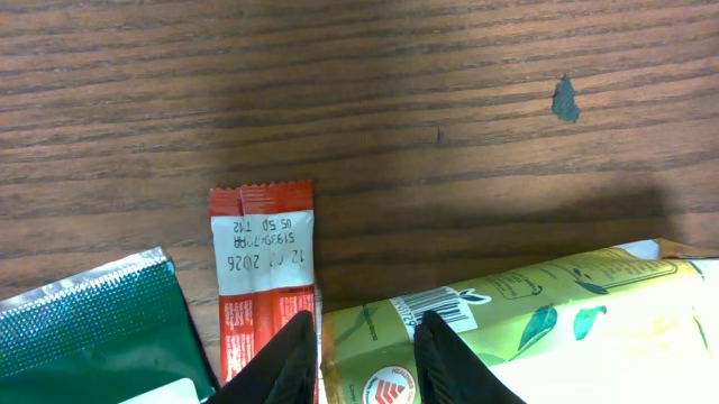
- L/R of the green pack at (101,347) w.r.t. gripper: Left
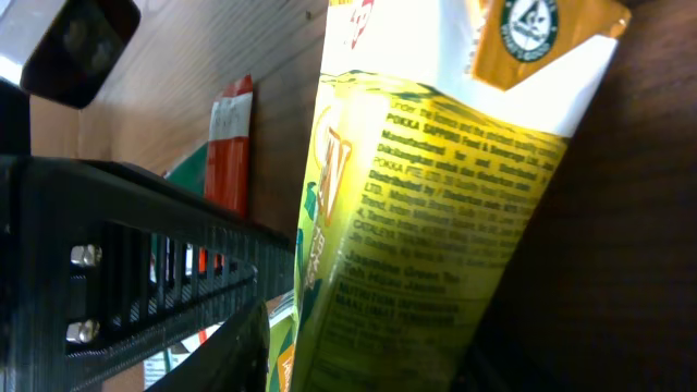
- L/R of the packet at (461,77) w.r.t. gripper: Right
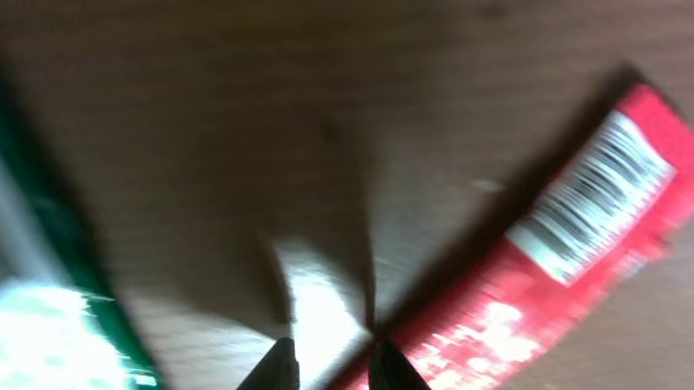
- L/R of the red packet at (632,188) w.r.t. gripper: Right
